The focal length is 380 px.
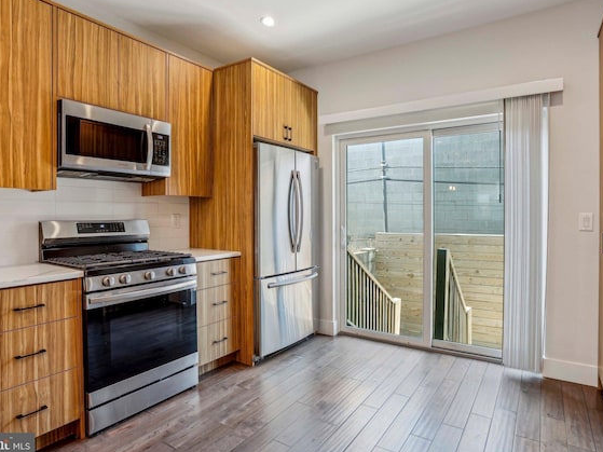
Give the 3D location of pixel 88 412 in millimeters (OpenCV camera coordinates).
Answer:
(-1133, 996, 2016)

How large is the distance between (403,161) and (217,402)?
2.48 m

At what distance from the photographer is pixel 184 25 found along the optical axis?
116 inches

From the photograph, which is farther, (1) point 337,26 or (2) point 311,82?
(2) point 311,82

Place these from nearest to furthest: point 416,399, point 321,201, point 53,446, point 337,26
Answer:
1. point 53,446
2. point 416,399
3. point 337,26
4. point 321,201

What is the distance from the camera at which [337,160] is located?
3729mm

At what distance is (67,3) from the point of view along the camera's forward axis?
8.24 ft

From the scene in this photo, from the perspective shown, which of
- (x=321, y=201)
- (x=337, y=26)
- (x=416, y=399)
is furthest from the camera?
(x=321, y=201)

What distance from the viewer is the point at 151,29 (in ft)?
9.86

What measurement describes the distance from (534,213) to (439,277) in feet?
3.07

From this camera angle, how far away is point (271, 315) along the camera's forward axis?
3.08 meters

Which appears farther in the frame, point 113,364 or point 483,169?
point 483,169

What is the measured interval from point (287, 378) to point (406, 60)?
2791 millimetres

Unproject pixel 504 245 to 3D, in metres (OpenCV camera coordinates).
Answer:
(1.53, 0.15, 2.81)

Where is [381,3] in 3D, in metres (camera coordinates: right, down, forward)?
(0.56, -1.56, 2.64)

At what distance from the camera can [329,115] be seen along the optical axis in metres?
3.61

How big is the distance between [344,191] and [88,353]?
2.53 m

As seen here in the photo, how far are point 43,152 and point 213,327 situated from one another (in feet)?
5.15

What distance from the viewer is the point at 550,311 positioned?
8.87 ft

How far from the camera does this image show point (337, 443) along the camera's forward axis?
194cm

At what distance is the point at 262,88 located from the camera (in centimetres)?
306

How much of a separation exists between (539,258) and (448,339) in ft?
3.44
